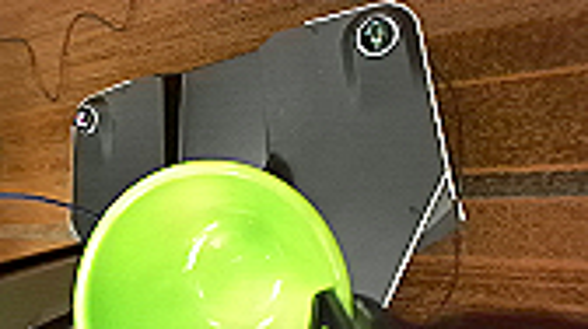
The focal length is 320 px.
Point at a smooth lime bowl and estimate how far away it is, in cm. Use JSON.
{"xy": [246, 243], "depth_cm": 15.9}
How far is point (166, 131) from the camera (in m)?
0.568
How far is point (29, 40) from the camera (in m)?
1.114
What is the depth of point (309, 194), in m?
0.433
